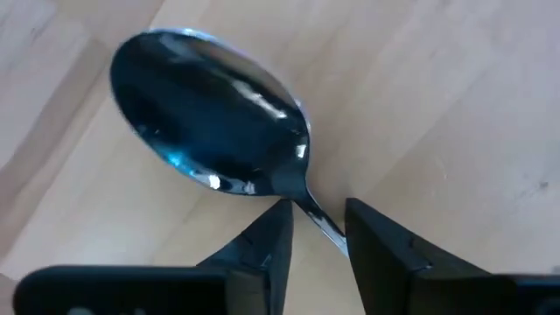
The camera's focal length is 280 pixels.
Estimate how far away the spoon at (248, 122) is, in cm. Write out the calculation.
Real size ≈ 4.2 cm
Opposite edges: (211, 188), (274, 77)
Size in the image = √((274 - 211)² + (188 - 77)²) = 128 px
Distance = focal length · real size / size in the image = 280 · 4.2 / 128 = 9.2 cm
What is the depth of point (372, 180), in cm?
10.3
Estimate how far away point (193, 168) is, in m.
0.09
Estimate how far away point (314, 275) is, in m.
0.11
